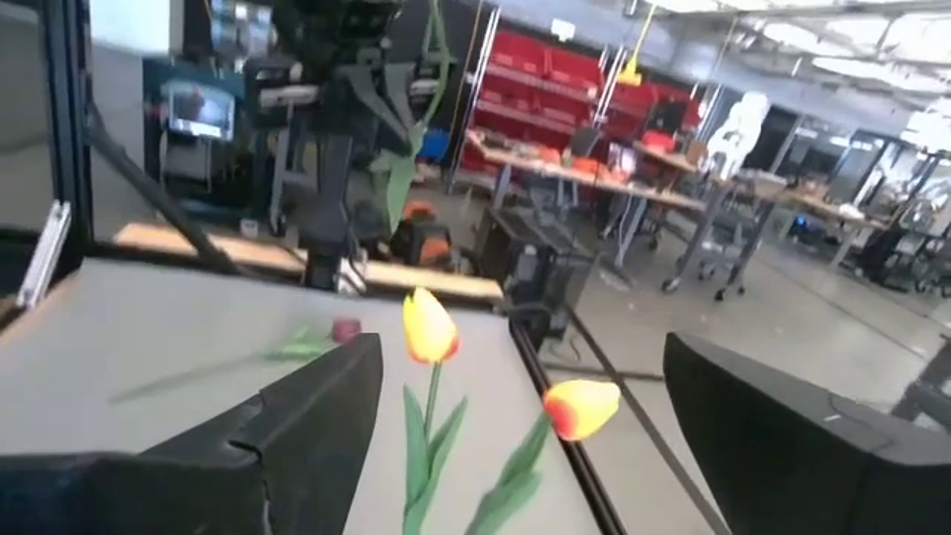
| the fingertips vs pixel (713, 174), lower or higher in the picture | Lower |
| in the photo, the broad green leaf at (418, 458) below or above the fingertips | Below |
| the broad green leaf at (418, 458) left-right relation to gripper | Left |
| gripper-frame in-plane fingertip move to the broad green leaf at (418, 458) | Left by 4.9 centimetres / down by 16.6 centimetres |
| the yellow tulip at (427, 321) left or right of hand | Left |
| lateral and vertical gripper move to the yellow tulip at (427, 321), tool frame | Left by 4.3 centimetres / down by 8.3 centimetres |
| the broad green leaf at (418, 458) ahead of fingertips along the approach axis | 15.0 centimetres |
